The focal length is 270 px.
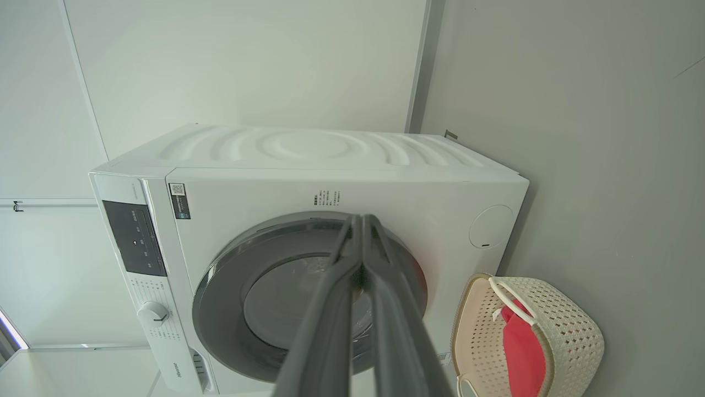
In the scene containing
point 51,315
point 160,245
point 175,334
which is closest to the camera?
point 160,245

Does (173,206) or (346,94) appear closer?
(173,206)

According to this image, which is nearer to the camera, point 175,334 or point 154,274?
point 154,274

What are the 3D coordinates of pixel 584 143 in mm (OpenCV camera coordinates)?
(336, -79, 381)

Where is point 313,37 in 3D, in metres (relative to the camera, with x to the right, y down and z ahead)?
(-0.118, -0.490, 0.820)

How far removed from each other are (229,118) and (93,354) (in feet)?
3.84

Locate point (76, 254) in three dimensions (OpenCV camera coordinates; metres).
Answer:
(-0.986, 0.203, 0.924)

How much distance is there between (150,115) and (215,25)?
0.34 meters

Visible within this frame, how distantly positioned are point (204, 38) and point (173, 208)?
0.65 m

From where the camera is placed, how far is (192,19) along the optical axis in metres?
0.74

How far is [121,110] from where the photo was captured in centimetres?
80.5

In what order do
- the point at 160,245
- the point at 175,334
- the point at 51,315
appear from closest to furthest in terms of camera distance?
the point at 160,245 < the point at 175,334 < the point at 51,315

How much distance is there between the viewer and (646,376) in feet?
0.90

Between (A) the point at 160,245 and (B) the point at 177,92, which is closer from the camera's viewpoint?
(A) the point at 160,245

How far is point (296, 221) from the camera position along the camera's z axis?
14.16 inches

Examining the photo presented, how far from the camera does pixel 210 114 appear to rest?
85.5 cm

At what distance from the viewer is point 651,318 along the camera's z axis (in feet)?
0.92

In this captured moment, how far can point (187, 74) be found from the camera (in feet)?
2.62

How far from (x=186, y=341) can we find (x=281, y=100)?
0.70 metres

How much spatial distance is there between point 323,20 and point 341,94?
0.22 meters

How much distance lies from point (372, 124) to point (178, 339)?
2.644 feet

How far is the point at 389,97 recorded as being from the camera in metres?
0.92

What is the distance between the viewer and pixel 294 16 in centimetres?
78.6
